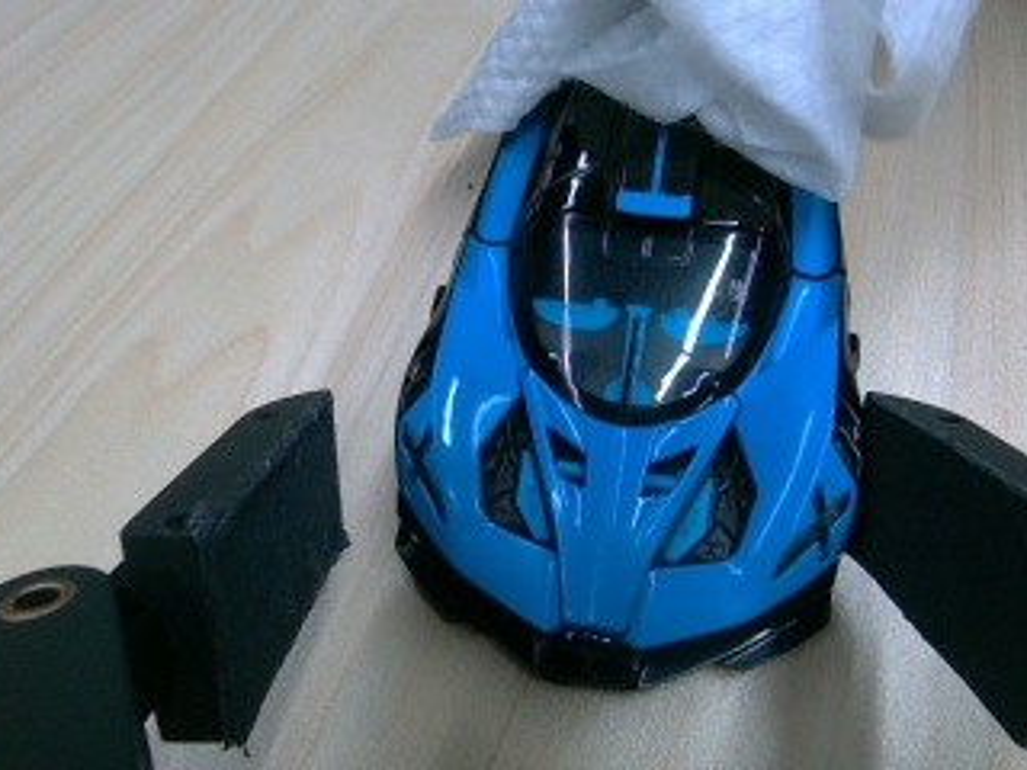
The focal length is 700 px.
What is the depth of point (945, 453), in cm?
7.4
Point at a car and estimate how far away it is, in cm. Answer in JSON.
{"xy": [630, 409], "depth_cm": 8.9}
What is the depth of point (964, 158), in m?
0.155
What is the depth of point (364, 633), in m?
0.109
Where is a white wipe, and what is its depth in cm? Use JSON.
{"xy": [755, 65], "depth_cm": 8.7}
